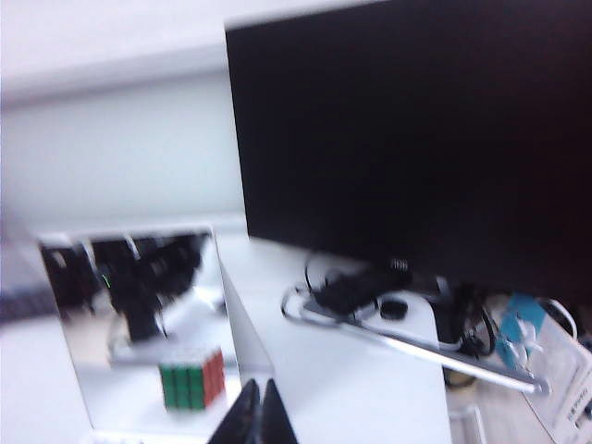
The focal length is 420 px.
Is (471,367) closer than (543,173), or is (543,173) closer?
(543,173)

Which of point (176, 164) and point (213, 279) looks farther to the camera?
point (176, 164)

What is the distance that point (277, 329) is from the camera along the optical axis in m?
0.618

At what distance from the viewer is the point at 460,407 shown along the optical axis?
497 millimetres

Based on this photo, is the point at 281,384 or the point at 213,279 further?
the point at 281,384

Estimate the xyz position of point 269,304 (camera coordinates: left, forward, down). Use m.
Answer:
(0.051, 0.681, 0.136)

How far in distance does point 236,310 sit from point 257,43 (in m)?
0.345

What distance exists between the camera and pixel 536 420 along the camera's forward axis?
479 mm

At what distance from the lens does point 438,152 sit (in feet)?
1.520

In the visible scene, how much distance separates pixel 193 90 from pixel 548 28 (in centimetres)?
51.7

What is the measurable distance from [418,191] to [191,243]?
26.9 cm

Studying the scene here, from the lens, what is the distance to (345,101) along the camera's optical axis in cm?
50.7

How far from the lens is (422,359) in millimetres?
516

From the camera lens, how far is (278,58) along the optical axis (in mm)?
540

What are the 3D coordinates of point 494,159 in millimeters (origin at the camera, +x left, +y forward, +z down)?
(-198, 433, -63)

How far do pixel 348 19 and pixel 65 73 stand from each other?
50.7 cm

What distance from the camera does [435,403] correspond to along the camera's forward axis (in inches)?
17.86
